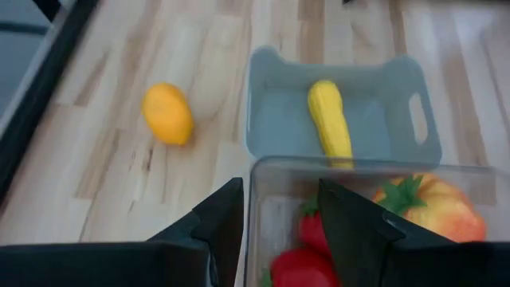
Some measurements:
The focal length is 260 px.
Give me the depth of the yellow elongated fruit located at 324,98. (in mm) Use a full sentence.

The estimated depth of the yellow elongated fruit located at 324,98 from the camera is 314 millimeters.

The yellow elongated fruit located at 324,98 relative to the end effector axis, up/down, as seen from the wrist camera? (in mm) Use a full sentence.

Seen from the wrist camera, the yellow elongated fruit located at 324,98 sits off the gripper axis vertically, at 3 millimeters up.

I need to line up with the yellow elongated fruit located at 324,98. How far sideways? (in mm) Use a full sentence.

Seen from the wrist camera, the yellow elongated fruit located at 324,98 is offset from the fingertips by 71 millimeters to the right.

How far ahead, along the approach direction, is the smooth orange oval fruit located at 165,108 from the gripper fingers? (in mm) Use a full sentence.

In the pointing direction, the distance still to close between the jaws and the smooth orange oval fruit located at 165,108 is 183 millimeters.

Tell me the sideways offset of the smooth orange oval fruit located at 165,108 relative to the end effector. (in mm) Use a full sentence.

The off-center distance of the smooth orange oval fruit located at 165,108 from the gripper centerline is 112 millimeters to the left.

